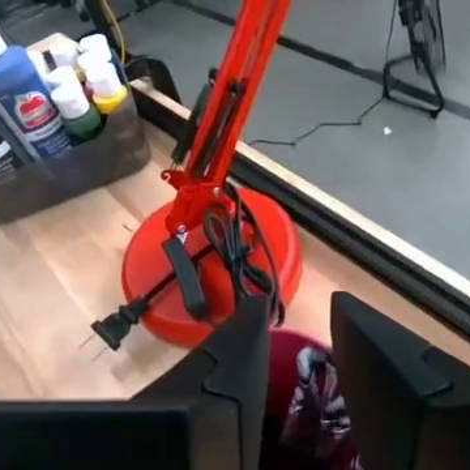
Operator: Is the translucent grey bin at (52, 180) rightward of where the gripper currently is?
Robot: no
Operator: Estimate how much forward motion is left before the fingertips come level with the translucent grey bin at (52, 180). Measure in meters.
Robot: ~0.315 m
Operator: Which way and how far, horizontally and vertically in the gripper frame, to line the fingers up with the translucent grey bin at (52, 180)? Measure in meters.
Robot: 0.223 m to the left; 0.041 m down
